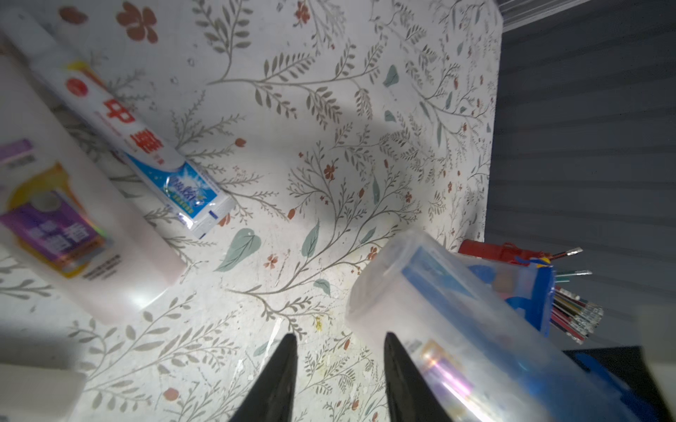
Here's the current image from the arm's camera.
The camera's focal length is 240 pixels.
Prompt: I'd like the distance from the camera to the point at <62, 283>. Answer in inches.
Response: roughly 3.7 in

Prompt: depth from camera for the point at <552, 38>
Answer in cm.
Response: roughly 48.3 cm

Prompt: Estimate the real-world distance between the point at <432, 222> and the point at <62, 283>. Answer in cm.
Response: roughly 37.0 cm

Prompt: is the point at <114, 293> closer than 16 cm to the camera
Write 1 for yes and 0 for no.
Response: 1

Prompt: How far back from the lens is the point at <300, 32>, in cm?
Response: roughly 17.8 cm

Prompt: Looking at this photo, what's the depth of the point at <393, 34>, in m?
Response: roughly 0.252 m

